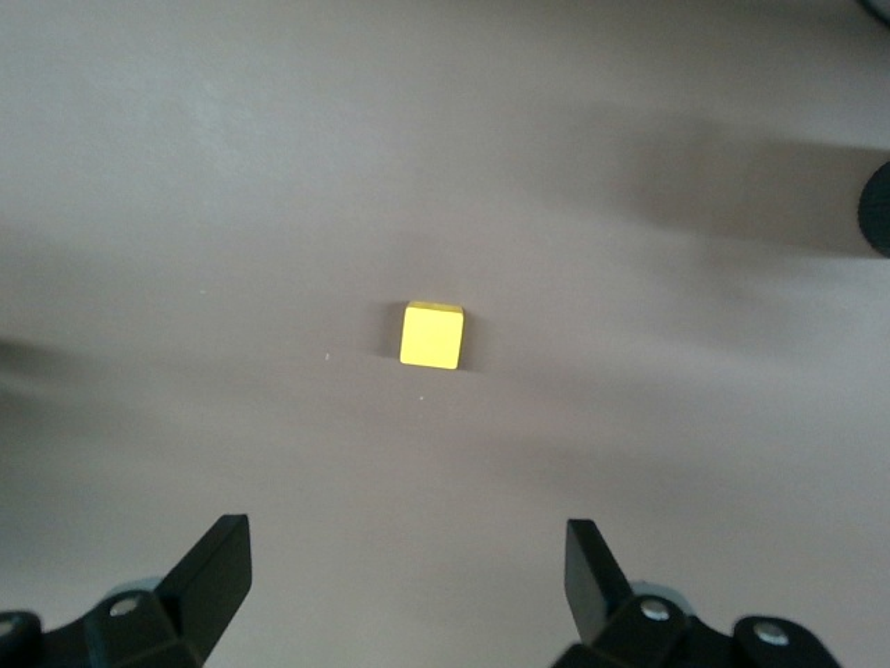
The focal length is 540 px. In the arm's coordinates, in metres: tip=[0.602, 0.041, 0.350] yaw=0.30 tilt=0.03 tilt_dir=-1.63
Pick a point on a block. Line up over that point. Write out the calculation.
Block: pixel (433, 337)
Where the gripper would land: (436, 354)
Error right in the picture: about -0.002 m
Error up in the picture: about 0.015 m
Picture right, in the arm's axes = (cos(yaw), sin(yaw)) = (cos(0.30), sin(0.30)) = (0.955, 0.296)
Picture up, in the arm's axes = (-sin(yaw), cos(yaw)) = (-0.296, 0.955)
Move = error right * picture right + error up * picture up = -0.002 * (0.955, 0.296) + 0.015 * (-0.296, 0.955) = (-0.006, 0.014) m
Goal = tip + move = (0.602, 0.041) + (-0.006, 0.014) = (0.596, 0.055) m
Length of the move = sqrt((-0.006)^2 + 0.014^2) = 0.015 m
Lined up to begin with (within 0.02 m)? 0.015 < 0.02, so yes
